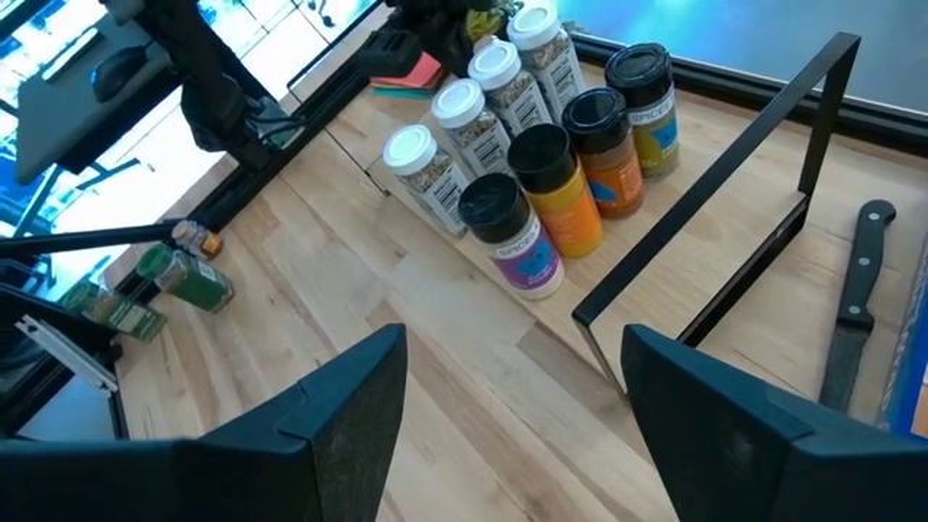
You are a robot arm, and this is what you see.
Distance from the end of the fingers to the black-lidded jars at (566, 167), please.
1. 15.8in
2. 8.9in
2

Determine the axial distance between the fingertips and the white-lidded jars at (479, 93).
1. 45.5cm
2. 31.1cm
2

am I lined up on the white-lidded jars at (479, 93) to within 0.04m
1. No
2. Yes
1

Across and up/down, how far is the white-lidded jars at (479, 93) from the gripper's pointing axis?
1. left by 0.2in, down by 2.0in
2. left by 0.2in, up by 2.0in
2

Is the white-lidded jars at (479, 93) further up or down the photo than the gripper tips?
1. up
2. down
1

